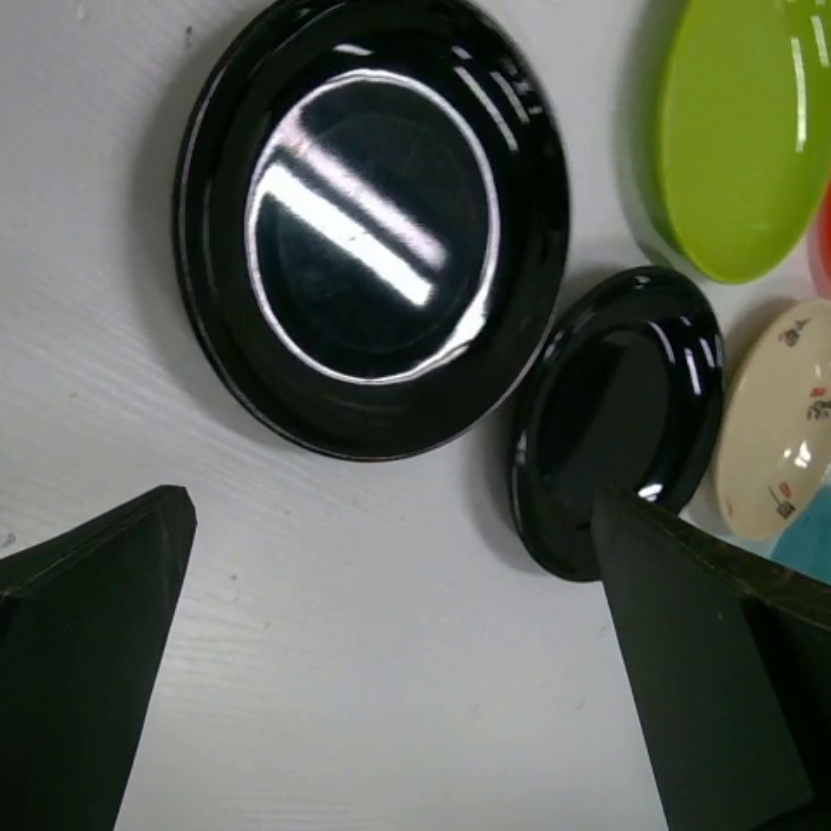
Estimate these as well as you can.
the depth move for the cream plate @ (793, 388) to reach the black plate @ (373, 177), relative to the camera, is closer
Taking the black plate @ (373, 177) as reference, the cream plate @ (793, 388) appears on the right side in the photo.
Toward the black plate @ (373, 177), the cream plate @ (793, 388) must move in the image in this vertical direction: up.
